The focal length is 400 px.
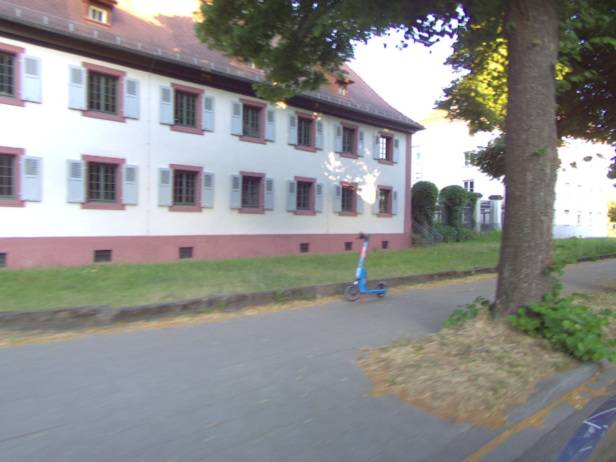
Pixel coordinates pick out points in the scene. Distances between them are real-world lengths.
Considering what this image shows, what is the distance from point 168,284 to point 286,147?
1161 centimetres

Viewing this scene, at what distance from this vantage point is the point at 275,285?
26.4 ft

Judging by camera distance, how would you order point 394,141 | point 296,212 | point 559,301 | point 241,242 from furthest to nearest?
point 394,141 > point 296,212 > point 241,242 > point 559,301

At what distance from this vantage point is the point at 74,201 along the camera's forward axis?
12.6 m

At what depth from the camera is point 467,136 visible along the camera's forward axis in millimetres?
40456

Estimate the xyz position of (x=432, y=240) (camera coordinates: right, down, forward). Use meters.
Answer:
(7.60, 0.58, 25.27)

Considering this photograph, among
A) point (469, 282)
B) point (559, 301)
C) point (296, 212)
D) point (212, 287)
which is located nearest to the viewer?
point (212, 287)

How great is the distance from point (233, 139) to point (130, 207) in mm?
5061

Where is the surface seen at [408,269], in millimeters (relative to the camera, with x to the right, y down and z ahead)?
(2816, 1040, 11599)

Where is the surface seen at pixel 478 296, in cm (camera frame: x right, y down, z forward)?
(335, 124, 824)

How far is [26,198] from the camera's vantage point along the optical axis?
1163cm

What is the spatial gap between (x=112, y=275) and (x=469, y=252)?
1528 centimetres

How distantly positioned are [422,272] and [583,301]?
3.14 meters

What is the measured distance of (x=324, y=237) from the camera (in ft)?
65.8

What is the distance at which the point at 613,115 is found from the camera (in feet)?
44.0

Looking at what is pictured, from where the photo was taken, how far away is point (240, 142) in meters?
16.7

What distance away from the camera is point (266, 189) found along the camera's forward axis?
17662 millimetres

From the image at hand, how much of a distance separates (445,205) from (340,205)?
10.7 m

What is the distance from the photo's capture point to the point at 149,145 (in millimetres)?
14149

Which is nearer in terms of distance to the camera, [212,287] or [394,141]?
[212,287]

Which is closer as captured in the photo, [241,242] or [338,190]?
[241,242]

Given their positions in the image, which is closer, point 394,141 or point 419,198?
point 394,141

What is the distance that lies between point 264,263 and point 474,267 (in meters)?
5.98
